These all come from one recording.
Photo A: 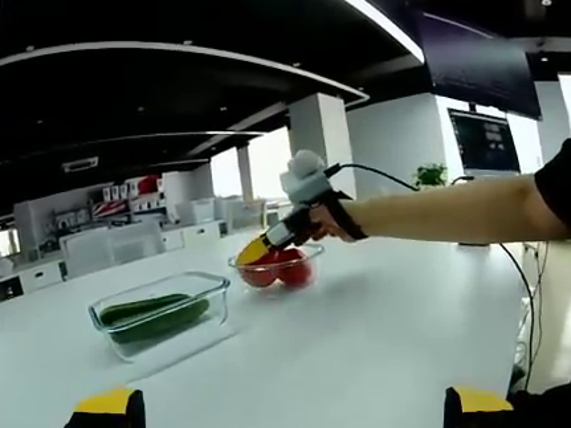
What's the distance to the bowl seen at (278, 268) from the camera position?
0.5 meters.
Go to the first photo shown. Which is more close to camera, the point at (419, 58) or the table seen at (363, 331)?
The table seen at (363, 331).
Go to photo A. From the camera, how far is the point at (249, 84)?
4.0 meters.
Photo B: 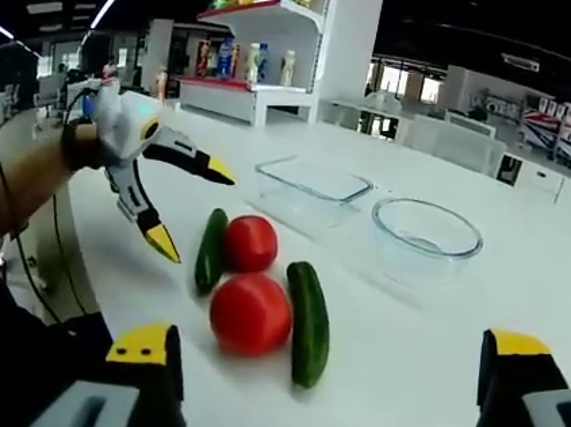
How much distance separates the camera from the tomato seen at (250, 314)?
0.2 meters.
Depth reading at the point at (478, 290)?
0.3 meters.
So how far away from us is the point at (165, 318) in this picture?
0.3 meters.
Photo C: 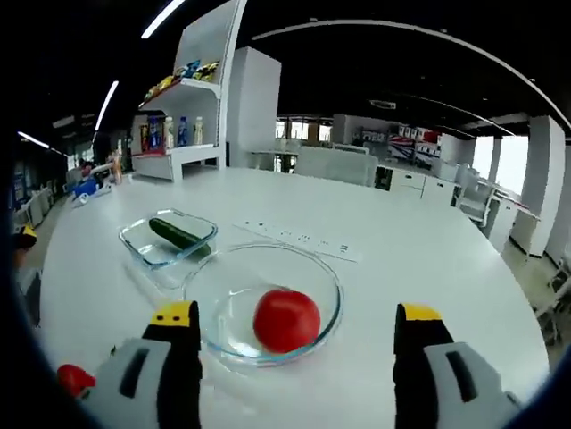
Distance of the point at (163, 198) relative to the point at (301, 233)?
0.6 meters.
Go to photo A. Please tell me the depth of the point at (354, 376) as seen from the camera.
0.2 meters.
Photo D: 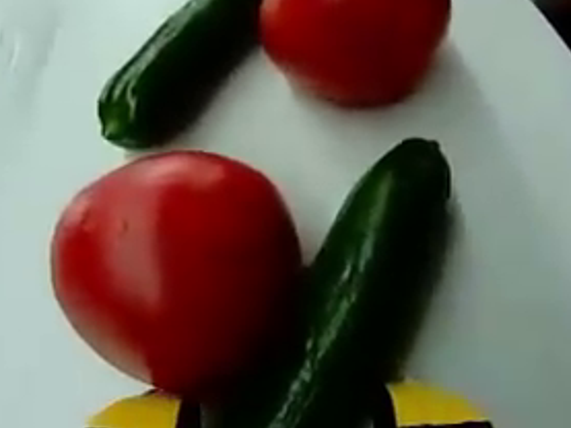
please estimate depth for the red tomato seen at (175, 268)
0.1 meters.
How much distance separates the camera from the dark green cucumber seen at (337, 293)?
0.1 meters.
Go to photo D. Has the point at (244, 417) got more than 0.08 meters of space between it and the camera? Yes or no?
Yes.
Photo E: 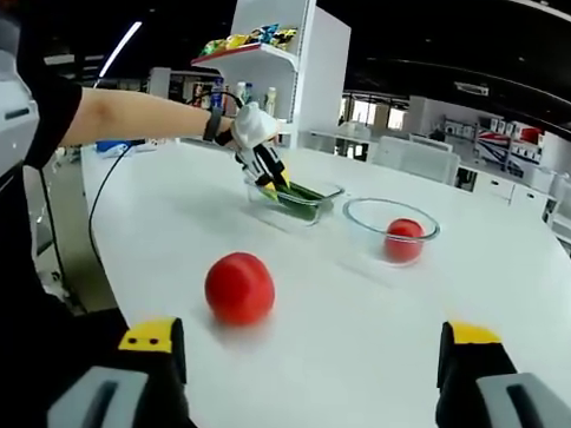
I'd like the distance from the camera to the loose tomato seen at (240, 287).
0.2 meters.
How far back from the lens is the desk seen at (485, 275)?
0.3 meters.
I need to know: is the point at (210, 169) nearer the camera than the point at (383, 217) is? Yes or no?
No.
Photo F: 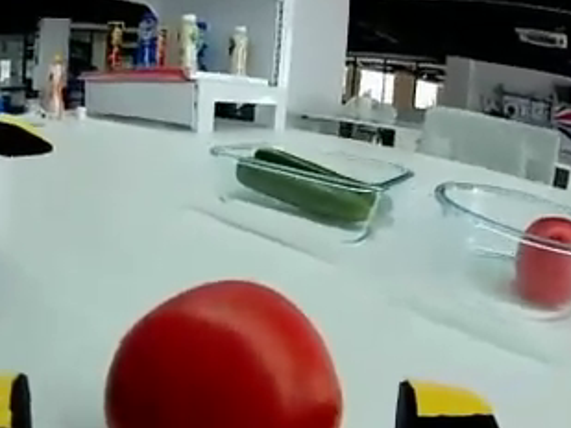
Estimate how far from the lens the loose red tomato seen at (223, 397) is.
0.1 meters.
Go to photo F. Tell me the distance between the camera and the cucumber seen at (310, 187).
0.4 meters.
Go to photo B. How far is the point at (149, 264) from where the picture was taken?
0.3 meters.
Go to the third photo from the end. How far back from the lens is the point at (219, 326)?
0.1 meters.
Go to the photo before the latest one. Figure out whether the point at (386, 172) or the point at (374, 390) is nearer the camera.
The point at (374, 390).
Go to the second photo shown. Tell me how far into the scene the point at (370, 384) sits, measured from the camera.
0.2 meters.
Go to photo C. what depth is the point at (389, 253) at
0.3 meters.
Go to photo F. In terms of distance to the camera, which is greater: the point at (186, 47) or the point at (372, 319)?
The point at (186, 47).
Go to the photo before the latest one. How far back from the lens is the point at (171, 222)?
0.5 meters.
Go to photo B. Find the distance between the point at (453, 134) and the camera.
1.0 meters.
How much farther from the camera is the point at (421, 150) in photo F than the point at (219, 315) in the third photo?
1.0 meters.
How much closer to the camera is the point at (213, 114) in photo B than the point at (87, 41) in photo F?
4.6 meters.
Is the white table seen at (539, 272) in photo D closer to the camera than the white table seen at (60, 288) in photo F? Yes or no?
Yes.
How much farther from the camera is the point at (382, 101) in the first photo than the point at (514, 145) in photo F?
3.8 meters.
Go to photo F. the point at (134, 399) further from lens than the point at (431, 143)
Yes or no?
No.
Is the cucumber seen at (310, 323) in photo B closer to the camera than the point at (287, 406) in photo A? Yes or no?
No.
